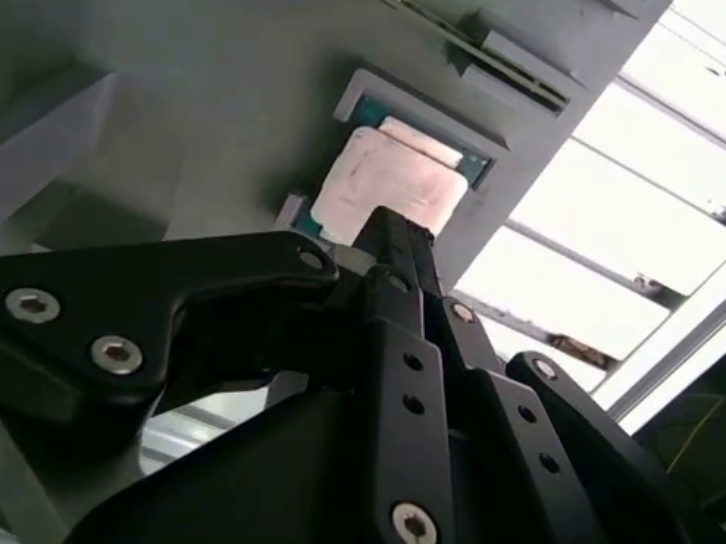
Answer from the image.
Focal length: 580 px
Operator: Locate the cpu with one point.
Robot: 378,177
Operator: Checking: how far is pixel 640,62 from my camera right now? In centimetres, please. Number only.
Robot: 19.1
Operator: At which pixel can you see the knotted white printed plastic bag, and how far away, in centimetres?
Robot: Not in frame.
